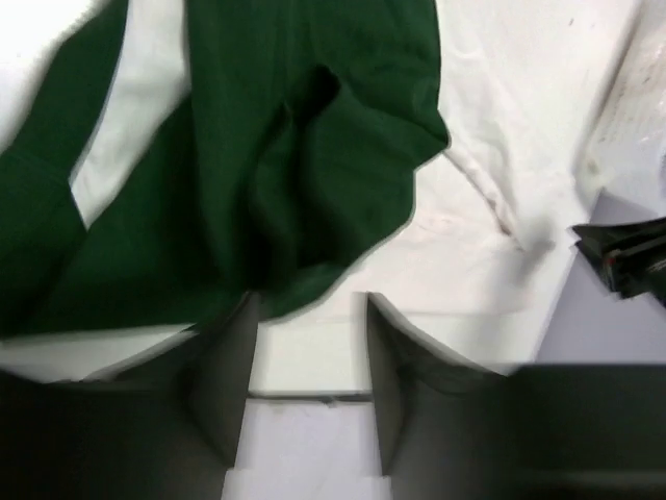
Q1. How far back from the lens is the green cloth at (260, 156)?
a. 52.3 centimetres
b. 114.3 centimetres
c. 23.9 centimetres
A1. c

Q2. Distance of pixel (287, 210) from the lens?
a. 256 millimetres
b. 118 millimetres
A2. a

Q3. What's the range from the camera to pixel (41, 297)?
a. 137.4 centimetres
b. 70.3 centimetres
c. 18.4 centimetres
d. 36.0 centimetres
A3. c

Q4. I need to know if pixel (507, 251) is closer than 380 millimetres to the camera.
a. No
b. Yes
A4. a

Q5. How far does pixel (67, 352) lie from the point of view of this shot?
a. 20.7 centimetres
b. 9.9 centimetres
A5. a

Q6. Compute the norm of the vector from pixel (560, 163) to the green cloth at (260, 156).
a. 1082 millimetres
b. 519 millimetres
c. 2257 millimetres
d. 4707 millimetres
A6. b

